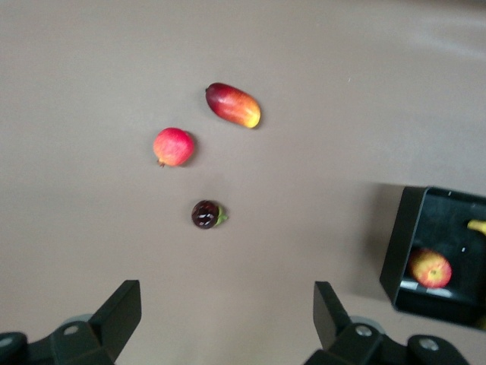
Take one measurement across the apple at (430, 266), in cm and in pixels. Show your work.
Actual span: about 7.3 cm
Edges: (430, 249), (430, 287)
Apparent span = 287 - 249 = 38 px
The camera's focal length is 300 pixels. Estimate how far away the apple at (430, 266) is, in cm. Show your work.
Depth = focal length * actual span / apparent span = 300 * 7.3 / 38 = 57.6 cm
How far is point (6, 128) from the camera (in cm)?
68.5
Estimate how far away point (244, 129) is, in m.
0.632
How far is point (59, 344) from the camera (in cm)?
9.7
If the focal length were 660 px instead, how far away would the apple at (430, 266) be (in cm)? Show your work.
Depth = focal length * actual span / apparent span = 660 * 7.3 / 38 = 126.8 cm
